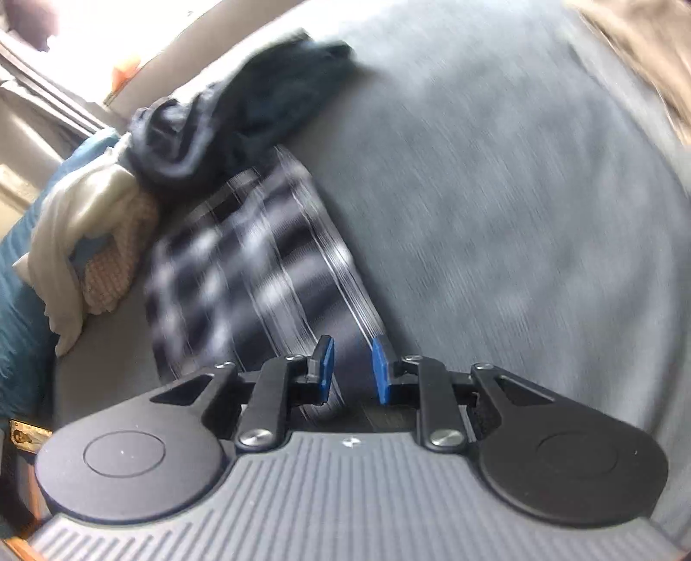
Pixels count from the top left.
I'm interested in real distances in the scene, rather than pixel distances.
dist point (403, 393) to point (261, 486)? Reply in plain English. My estimate is 2 inches.
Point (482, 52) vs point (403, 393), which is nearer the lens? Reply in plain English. point (403, 393)
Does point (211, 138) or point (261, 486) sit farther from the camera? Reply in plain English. Point (211, 138) is further away.
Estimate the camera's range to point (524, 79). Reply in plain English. Somewhere near 9 inches.
